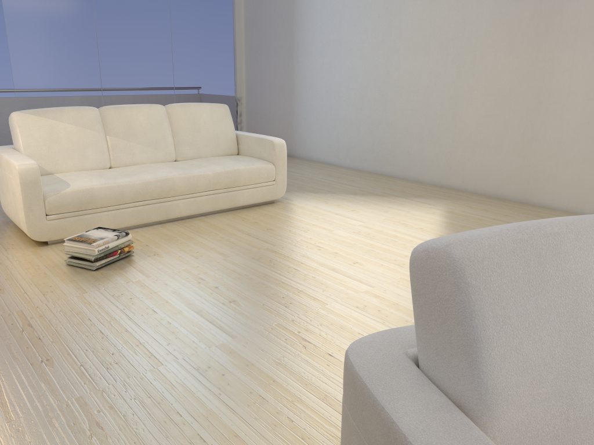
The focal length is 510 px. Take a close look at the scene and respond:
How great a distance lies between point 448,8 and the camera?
496 centimetres

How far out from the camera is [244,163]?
4.40 m

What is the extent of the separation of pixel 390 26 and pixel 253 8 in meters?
2.57

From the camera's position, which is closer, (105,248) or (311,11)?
(105,248)

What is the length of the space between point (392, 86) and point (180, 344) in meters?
4.26

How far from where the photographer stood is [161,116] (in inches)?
174

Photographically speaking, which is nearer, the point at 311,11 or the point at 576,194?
the point at 576,194

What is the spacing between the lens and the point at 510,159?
15.6 ft

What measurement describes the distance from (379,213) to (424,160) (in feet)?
4.81

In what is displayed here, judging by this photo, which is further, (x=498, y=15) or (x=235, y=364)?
(x=498, y=15)

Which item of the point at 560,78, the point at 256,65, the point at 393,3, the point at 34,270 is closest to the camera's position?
the point at 34,270

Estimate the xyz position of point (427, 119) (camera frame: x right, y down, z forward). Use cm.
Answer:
(136, -108, 535)

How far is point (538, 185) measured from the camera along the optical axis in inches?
180

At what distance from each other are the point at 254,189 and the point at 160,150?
0.86m

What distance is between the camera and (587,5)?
4.04m

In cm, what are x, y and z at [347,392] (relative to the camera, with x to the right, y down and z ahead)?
(10, 35, 105)

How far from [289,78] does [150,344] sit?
5361mm

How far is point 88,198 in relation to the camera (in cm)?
352

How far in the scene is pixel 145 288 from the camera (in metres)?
2.78

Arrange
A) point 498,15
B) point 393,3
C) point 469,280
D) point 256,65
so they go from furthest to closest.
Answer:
point 256,65 → point 393,3 → point 498,15 → point 469,280

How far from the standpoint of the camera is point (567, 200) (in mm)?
4410

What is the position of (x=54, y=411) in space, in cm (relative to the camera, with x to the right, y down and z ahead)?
(-83, 65, 177)

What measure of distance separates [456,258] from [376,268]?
2219mm
